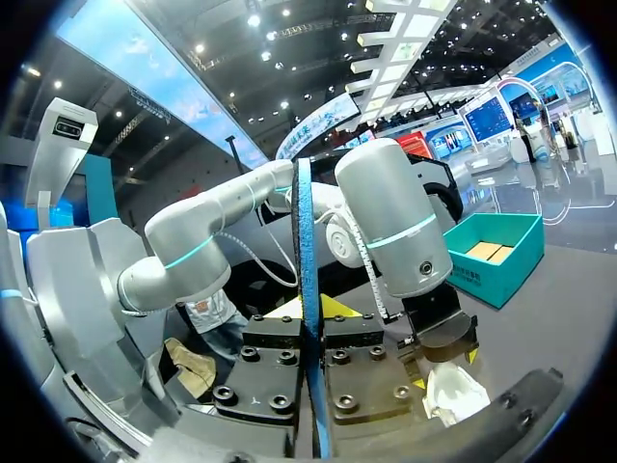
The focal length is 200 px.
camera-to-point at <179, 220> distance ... 0.31 metres
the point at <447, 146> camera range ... 5.71 metres
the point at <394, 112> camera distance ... 6.67 metres
